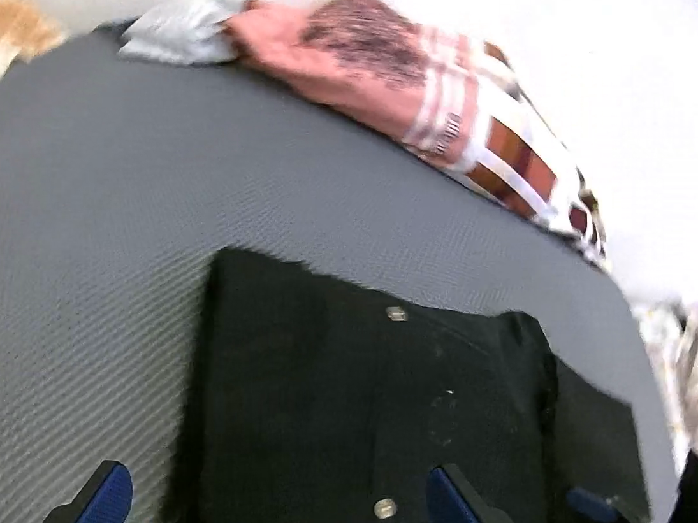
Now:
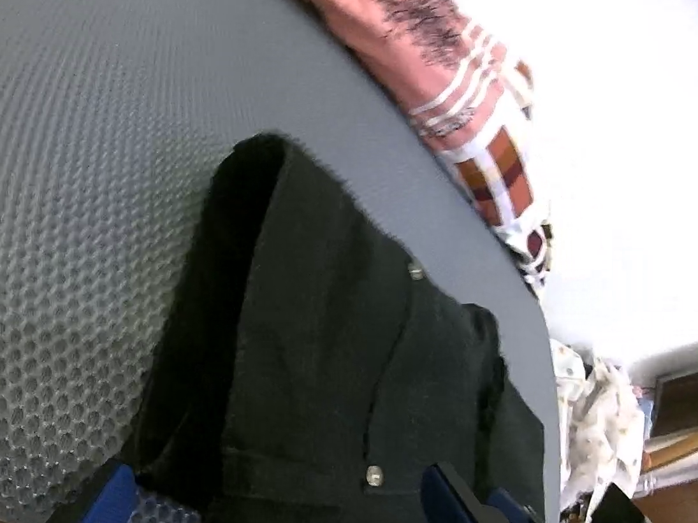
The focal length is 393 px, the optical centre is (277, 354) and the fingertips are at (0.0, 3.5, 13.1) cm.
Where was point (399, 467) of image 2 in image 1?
[414, 493]
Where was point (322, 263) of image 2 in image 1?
[280, 343]
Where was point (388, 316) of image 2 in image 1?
[367, 364]
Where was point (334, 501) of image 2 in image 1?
out of view
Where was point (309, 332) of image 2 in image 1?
[275, 402]
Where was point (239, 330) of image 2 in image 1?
[210, 415]
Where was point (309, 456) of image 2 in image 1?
[306, 500]
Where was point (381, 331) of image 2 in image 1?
[362, 379]
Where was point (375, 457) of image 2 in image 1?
[383, 491]
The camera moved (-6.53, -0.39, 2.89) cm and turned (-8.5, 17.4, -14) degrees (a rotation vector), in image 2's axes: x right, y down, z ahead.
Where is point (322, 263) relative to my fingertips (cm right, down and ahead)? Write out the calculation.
In image 1: (280, 343)
Lens distortion: small
Corrected for the turn = (280, 343) rotated by (8.5, -17.4, 14) degrees = (167, 268)
Shift in x = 167 - 322 = -155 px
Pixels from centre = 167 - 277 = -110 px
Depth = (focal length · move right - pixels from centre · move ahead) / shift = (393 · (-6.53) - (-110) · 2.89) / (-155) = (-2566.29 - (-317.9)) / (-155) = -2248.39 / (-155) = 14.5 cm
Right of the camera = (x - centre x) · depth / focal length = (322 - 277) · 14.5 / 393 = 1.7 cm
Down from the camera = (y - centre y) · depth / focal length = (263 - 354) · 14.5 / 393 = -3.4 cm
Offset = (right, down, depth) - fingertips = (1.7, -3.4, 14.5) - (0.0, 3.5, 13.1) = (1.7, -6.9, 1.4) cm
Between the fingers? no
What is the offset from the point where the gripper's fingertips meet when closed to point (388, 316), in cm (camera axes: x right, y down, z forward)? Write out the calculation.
In image 1: (367, 364)
Lens distortion: small
Corrected for the turn = (367, 364) rotated by (8.5, -17.4, 14) degrees = (249, 313)
Shift in x = 249 - 388 = -139 px
Pixels from centre = 249 - 277 = -28 px
Depth = (focal length · move right - pixels from centre · move ahead) / shift = (393 · (-6.53) - (-28) · 2.89) / (-139) = (-2566.29 - (-80.92)) / (-139) = -2485.37 / (-139) = 17.9 cm
Right of the camera = (x - centre x) · depth / focal length = (388 - 277) · 17.9 / 393 = 5.1 cm
Down from the camera = (y - centre y) · depth / focal length = (316 - 354) · 17.9 / 393 = -1.7 cm
Offset = (right, down, depth) - fingertips = (5.1, -1.7, 17.9) - (0.0, 3.5, 13.1) = (5.1, -5.2, 4.8) cm
Between the fingers? no
